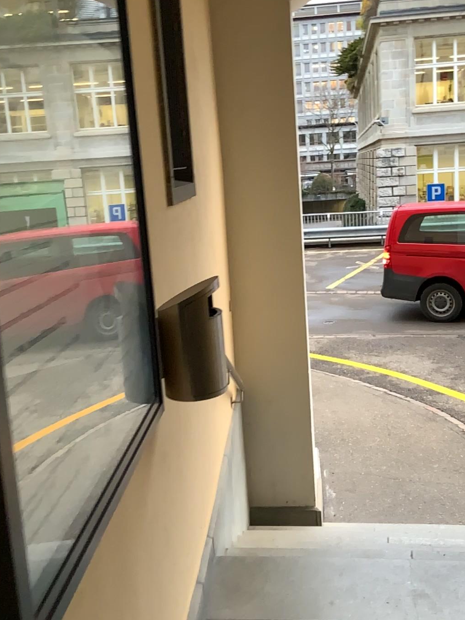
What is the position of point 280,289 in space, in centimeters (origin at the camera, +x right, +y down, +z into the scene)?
(30, -13, 447)

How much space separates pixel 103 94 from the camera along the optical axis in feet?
4.85

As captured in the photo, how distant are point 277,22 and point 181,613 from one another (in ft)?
10.6

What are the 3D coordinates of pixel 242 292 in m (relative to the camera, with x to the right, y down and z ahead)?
(0.06, -0.11, 4.44)

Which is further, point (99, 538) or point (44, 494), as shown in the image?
point (99, 538)

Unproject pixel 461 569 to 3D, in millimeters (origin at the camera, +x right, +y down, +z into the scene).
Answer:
(810, 915, 2572)

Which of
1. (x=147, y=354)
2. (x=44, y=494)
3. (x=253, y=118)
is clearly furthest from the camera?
(x=253, y=118)

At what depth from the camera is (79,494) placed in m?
1.20

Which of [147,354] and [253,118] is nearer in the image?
[147,354]

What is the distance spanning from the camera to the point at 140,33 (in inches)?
78.4

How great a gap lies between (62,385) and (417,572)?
1.89 m

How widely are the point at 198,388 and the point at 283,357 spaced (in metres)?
2.57

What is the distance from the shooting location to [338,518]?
4428 mm

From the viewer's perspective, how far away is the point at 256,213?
4.37m

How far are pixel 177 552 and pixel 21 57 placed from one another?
1.60 m

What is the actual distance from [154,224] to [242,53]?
7.84 ft

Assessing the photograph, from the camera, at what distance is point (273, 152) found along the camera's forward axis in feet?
14.1

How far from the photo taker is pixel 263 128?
14.0ft

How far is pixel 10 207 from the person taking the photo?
0.95m

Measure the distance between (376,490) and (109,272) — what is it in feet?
12.0

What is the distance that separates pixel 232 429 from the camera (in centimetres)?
365

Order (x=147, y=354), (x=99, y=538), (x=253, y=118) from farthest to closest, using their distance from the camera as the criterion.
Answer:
(x=253, y=118), (x=147, y=354), (x=99, y=538)
